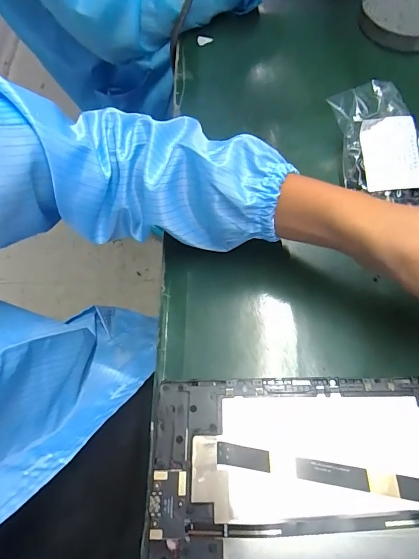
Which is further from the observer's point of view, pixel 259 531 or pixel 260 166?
pixel 260 166

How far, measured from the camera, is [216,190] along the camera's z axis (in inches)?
10.08

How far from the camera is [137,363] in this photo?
1.389 ft

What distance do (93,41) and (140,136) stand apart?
291 mm

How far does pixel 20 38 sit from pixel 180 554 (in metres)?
0.811

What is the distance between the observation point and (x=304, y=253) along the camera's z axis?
0.356m

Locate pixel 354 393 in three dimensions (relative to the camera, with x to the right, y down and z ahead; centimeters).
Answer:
(9.9, 7.8, 24.4)

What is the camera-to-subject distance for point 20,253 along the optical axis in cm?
126.2

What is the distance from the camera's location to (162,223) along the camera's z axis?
0.280 metres

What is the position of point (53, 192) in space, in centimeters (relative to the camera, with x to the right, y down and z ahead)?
(-11.3, -6.3, 27.2)

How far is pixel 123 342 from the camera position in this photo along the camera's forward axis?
0.469m

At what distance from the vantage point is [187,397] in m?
0.249

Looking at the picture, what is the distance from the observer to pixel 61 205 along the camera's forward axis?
0.926ft

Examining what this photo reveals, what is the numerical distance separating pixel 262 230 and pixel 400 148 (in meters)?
0.169

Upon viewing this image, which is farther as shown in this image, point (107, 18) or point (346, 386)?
point (107, 18)

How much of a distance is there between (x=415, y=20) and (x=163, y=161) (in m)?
0.385

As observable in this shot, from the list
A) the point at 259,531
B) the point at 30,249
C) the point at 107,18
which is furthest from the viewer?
the point at 30,249

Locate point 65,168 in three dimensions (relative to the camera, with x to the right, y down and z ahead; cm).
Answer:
(-10.0, -7.7, 26.1)

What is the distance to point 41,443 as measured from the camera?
0.965 ft

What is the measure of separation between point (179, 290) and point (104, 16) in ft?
1.114

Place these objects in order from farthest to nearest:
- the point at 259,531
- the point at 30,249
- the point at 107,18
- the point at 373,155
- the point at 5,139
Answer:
1. the point at 30,249
2. the point at 107,18
3. the point at 373,155
4. the point at 5,139
5. the point at 259,531

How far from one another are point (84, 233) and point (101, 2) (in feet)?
0.979

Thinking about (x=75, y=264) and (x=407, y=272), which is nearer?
(x=407, y=272)
